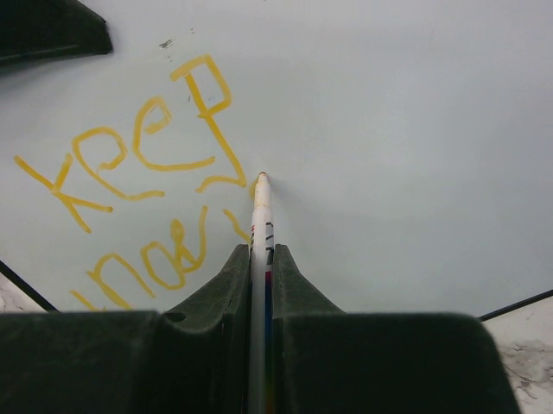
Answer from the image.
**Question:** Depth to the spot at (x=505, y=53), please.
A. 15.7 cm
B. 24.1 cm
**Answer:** A.

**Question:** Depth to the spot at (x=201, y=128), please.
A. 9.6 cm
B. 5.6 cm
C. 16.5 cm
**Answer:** C.

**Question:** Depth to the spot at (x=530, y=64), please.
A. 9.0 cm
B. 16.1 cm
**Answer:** B.

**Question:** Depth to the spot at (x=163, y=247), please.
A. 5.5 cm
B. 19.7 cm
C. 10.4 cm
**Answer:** B.

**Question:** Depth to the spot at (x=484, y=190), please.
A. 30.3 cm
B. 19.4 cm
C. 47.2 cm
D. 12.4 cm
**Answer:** B.

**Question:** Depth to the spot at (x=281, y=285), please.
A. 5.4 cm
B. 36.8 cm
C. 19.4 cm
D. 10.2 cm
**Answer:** D.

